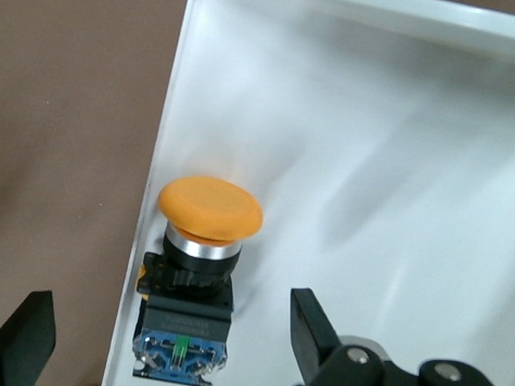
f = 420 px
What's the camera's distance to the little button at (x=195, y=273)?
It's 6.0 in away.
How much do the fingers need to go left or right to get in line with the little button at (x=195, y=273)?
It comes to 0.4 in right.
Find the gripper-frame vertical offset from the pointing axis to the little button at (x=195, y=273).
That's 0.6 in up, gripper frame.
